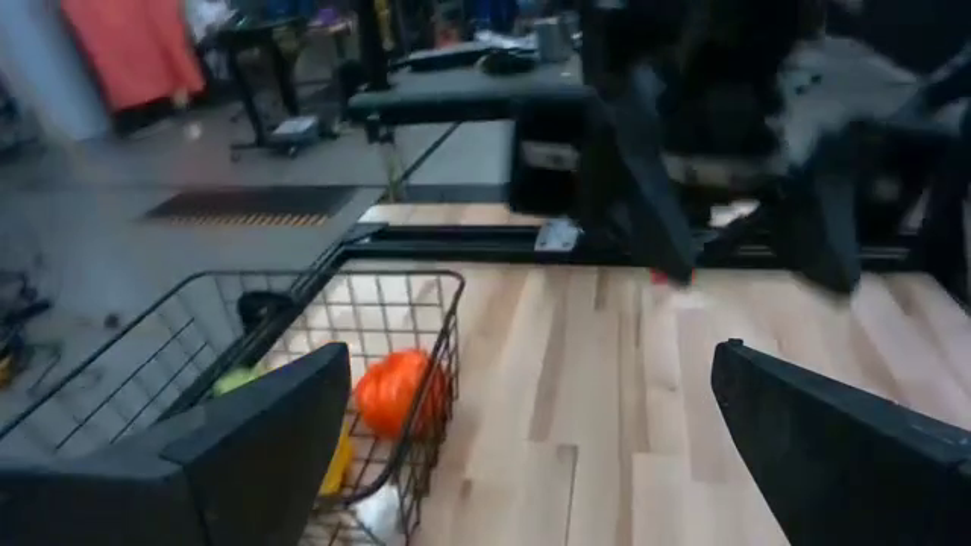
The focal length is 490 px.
The horizontal and vertical correction to target the tomato at pixel [386, 389] is ten centimetres left and seventeen centimetres down.
The forward distance from the fingertips along the approach axis to the tomato at pixel [386, 389] is twenty-six centimetres.
